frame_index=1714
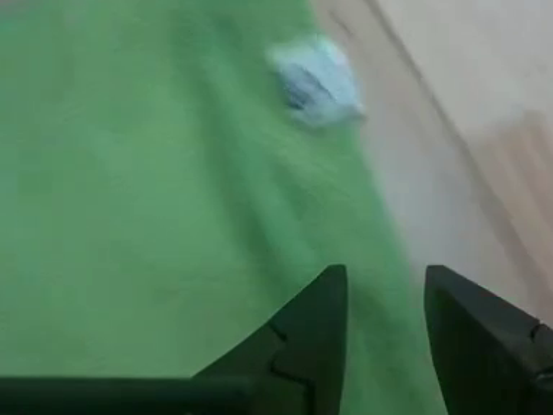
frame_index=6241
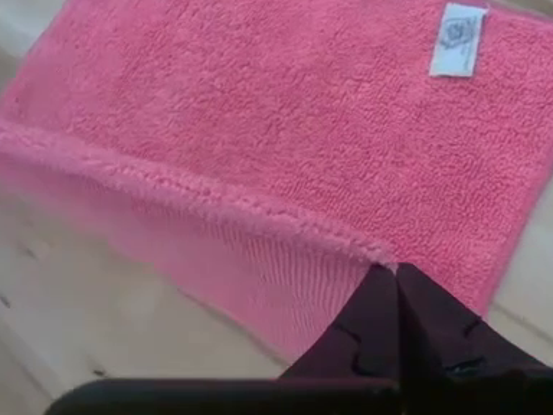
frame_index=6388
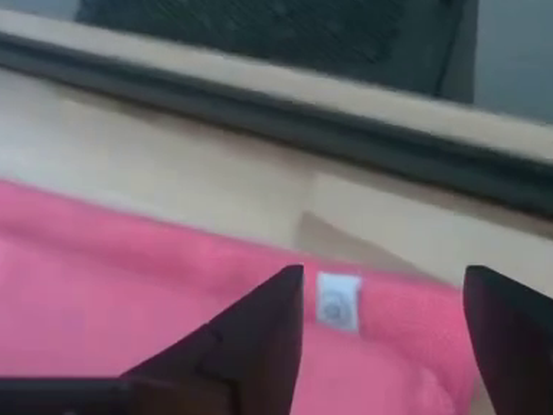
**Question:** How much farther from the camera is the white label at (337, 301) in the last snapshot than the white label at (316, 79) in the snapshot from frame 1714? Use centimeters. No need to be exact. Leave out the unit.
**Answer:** 9

